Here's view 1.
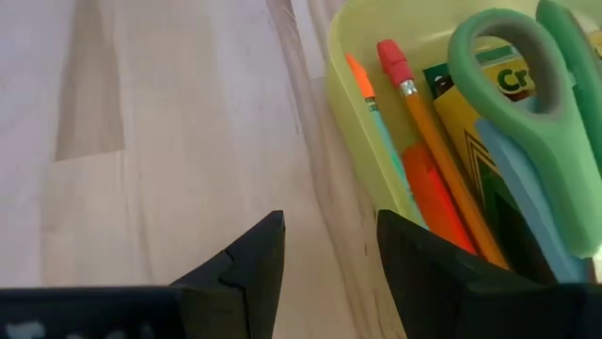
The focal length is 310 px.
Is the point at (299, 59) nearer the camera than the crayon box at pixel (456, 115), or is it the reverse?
crayon box at pixel (456, 115)
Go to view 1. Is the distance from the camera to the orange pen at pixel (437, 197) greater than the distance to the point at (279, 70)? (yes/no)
No
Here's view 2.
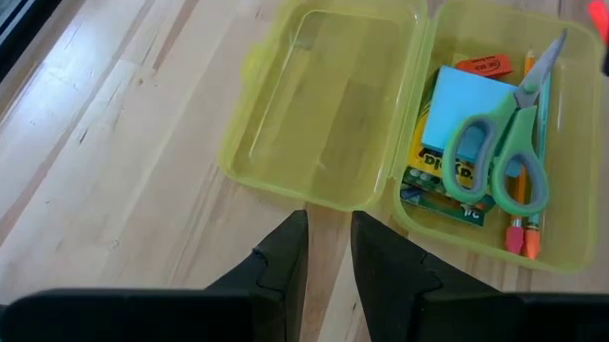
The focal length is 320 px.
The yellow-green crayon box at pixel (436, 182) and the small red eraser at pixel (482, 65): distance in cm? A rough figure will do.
13
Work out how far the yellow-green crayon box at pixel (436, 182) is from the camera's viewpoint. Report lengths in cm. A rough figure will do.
24
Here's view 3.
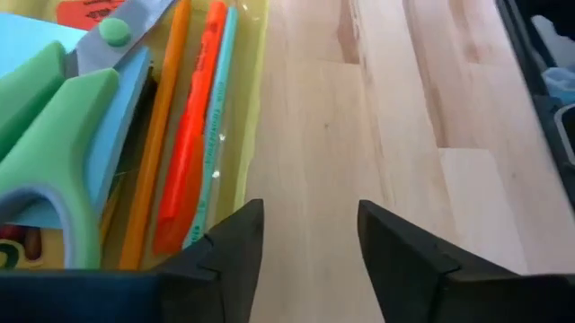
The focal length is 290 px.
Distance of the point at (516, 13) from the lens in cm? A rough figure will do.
23
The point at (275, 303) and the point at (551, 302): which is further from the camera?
point at (275, 303)
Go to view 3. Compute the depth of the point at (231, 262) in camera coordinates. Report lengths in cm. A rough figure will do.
6
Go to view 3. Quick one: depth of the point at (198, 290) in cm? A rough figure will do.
5
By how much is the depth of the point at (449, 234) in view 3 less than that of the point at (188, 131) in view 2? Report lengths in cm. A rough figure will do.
13
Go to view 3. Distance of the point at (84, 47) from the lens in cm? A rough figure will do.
10
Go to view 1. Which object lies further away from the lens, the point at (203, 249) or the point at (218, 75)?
point at (218, 75)
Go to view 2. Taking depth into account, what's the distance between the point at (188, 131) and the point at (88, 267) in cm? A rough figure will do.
14
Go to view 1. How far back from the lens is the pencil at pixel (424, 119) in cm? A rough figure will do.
13
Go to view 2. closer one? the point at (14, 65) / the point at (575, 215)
point at (575, 215)
